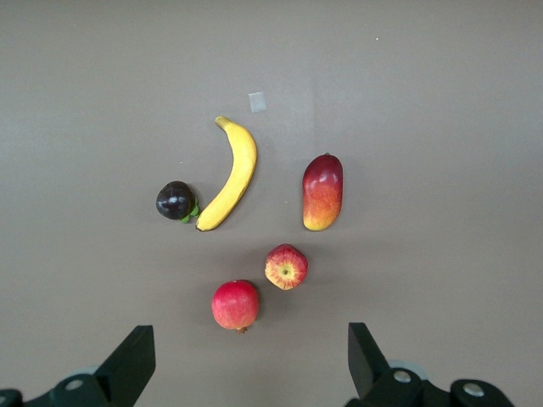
From the lens, the spot at (x=246, y=78) is about 53 cm away.
The estimated depth of the spot at (x=118, y=38) from the camera is 53 cm.
A straight line from the spot at (x=8, y=299) to the spot at (x=378, y=258) would be 68 cm long.
